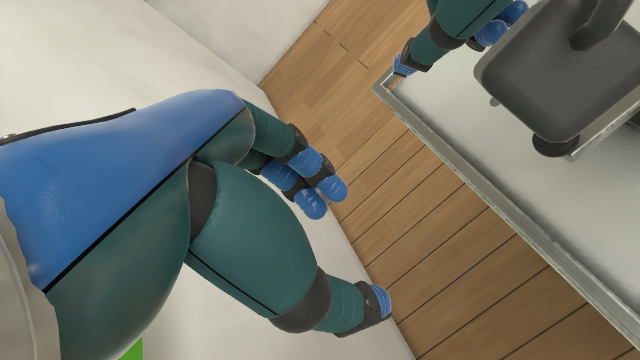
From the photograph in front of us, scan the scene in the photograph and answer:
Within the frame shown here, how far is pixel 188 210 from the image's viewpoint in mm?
77

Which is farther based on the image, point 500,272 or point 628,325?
point 500,272

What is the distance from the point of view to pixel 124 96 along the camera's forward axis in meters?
1.006

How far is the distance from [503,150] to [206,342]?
563mm

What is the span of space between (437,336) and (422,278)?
0.651 ft

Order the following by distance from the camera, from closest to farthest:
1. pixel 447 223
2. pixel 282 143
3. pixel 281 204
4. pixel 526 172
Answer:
1. pixel 281 204
2. pixel 282 143
3. pixel 526 172
4. pixel 447 223

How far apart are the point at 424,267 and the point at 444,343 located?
259 mm

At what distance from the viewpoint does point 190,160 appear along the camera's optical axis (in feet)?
0.277

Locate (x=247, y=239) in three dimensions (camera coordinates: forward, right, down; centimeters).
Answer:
(8.5, -1.8, 1.5)

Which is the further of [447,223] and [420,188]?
[420,188]

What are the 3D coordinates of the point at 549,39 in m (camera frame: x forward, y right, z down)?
(0.049, 0.033, -0.020)

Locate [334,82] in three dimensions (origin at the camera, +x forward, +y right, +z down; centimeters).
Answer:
(204.5, 8.7, -58.3)

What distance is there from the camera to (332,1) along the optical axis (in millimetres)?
2411

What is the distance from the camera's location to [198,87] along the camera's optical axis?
1541 mm

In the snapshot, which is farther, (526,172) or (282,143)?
(526,172)

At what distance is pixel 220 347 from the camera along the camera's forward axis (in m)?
0.619

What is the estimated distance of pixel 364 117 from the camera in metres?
1.775

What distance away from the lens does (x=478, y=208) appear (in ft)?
4.057

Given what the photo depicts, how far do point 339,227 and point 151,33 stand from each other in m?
1.262

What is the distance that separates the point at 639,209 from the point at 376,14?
80.45 inches

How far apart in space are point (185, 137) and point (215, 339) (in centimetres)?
63.5

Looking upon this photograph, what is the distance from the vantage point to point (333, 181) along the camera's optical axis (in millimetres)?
188

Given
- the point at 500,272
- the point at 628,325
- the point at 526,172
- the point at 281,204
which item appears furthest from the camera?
the point at 500,272
